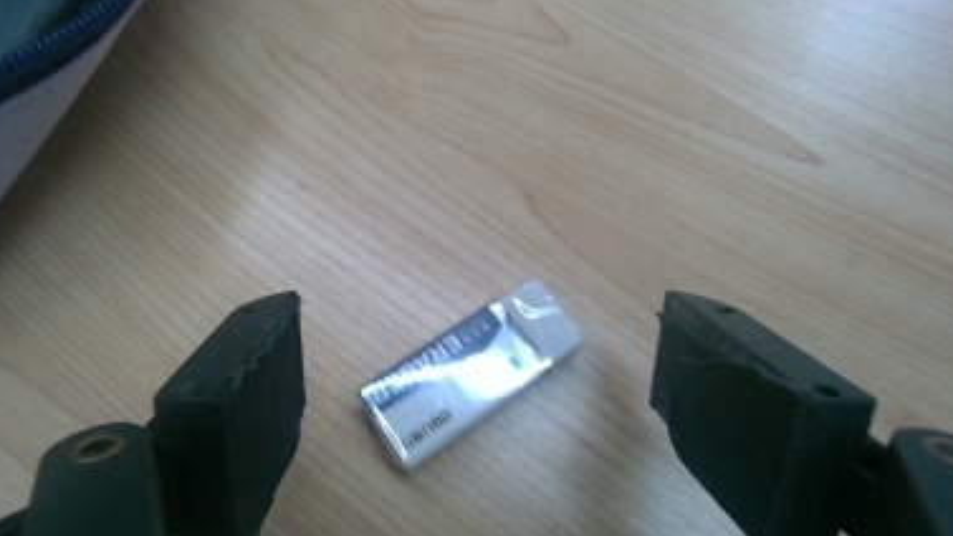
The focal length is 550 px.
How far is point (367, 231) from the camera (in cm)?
13.0
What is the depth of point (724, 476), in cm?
7.6
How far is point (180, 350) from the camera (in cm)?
11.9
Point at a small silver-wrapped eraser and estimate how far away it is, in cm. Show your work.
Location: (471, 367)
Edges: (381, 433), (559, 304)
Span in pixels = √((559 − 381)² + (433 − 304)²) = 220 px
Real span ≈ 4.4 cm
Depth = focal length × real span / span in pixels = 550 × 4.4 / 220 = 11.0 cm
